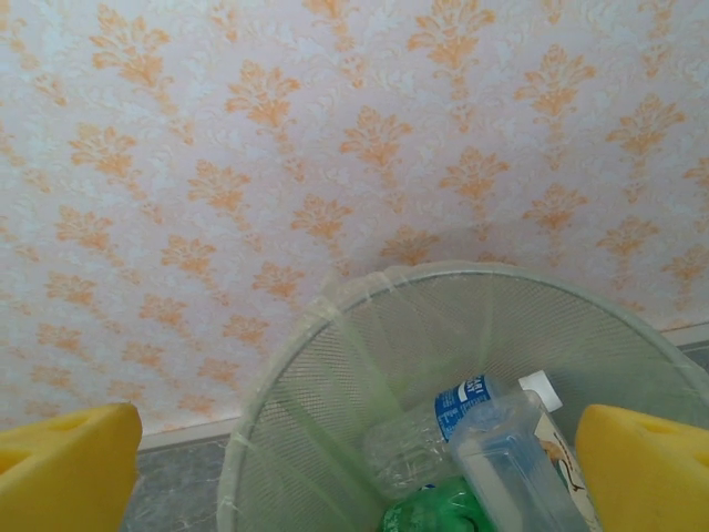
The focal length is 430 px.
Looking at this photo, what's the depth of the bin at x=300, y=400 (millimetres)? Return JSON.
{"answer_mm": 313}

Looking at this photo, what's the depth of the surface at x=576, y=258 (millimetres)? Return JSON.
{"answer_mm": 454}

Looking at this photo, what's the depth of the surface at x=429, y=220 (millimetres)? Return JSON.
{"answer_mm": 414}

